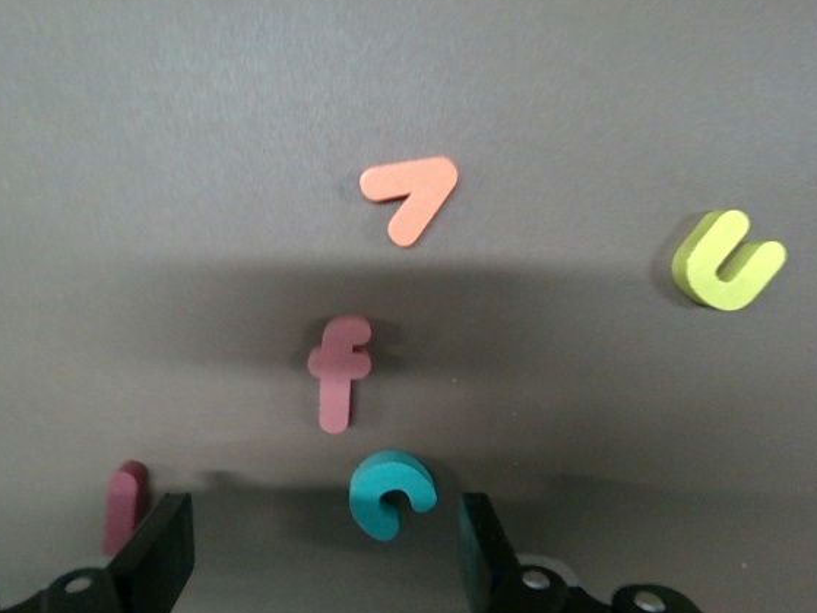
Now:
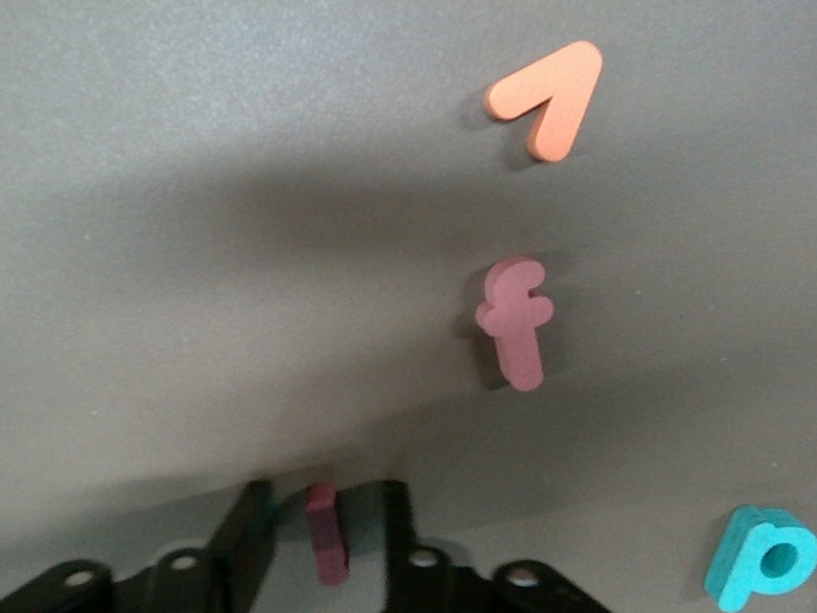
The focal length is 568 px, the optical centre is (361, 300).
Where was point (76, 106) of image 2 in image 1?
[35, 81]
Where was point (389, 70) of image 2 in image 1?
[292, 133]
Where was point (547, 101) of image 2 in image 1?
[405, 197]
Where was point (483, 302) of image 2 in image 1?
[317, 346]
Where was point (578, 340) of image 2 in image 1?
[393, 405]
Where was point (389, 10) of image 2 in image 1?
[304, 88]
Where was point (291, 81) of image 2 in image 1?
[211, 117]
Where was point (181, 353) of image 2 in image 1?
[55, 307]
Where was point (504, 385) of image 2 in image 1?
[320, 424]
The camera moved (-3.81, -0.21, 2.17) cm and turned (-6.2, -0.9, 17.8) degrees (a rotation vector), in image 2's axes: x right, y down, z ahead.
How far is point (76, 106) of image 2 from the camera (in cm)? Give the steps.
In image 1: (35, 81)
Lens distortion: small
Without the rotation = (35, 81) rotated by (6.2, 0.9, -17.8) degrees = (-28, 125)
Parallax in x = -28 - 76 = -104 px
Pixels from centre = -28 - 361 = -389 px
Depth = (focal length · move right - pixels from centre · move ahead) / parallax = (568 · (-3.81) - (-389) · 2.17) / (-104) = (-2164.08 - (-844.13)) / (-104) = -1319.95 / (-104) = 12.7 cm
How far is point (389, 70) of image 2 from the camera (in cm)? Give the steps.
In image 1: (292, 133)
Lens distortion: small
Without the rotation = (292, 133) rotated by (6.2, 0.9, -17.8) degrees = (240, 95)
Parallax in x = 240 - 389 = -149 px
Pixels from centre = 240 - 361 = -121 px
Depth = (focal length · move right - pixels from centre · move ahead) / parallax = (568 · (-3.81) - (-121) · 2.17) / (-149) = (-2164.08 - (-262.57)) / (-149) = -1901.51 / (-149) = 12.8 cm
